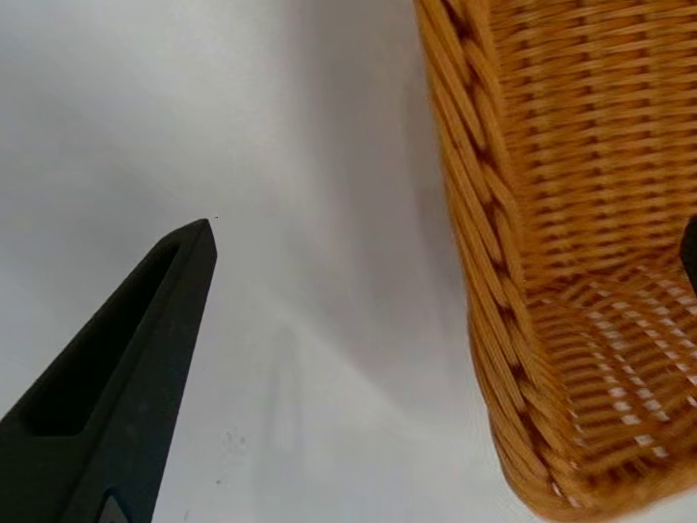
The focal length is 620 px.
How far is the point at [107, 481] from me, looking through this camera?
Estimated at 7.7 cm.
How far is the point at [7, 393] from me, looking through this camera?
Estimated at 20.4 cm.
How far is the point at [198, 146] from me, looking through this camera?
Estimated at 19.8 cm.
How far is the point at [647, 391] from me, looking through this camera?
Estimated at 18.3 cm.
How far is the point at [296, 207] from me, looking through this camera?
Estimated at 21.0 cm.
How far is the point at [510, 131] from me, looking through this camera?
Estimated at 21.2 cm.
